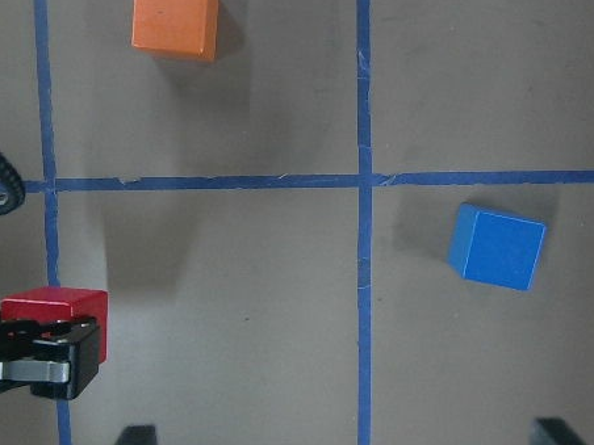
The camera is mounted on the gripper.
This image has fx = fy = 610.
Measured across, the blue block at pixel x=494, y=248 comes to 6.3 cm.
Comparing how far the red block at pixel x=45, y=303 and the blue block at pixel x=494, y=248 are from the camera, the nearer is the red block.
